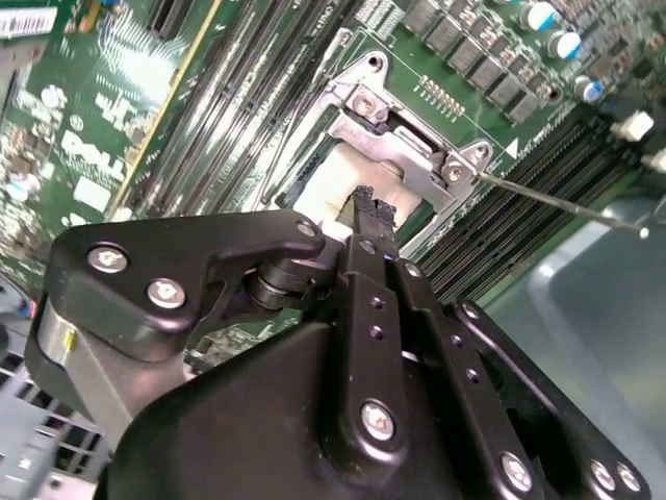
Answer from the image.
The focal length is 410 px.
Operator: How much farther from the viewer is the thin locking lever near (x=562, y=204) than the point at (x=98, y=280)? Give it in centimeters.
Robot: 6.3 cm.
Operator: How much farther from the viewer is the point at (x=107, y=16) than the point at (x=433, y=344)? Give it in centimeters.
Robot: 5.2 cm.
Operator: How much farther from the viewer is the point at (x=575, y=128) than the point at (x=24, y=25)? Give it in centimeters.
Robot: 5.0 cm.
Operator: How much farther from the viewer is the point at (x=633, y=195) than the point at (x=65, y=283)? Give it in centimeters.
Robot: 10.9 cm.
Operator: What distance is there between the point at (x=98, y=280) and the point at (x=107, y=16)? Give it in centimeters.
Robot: 12.4 cm.
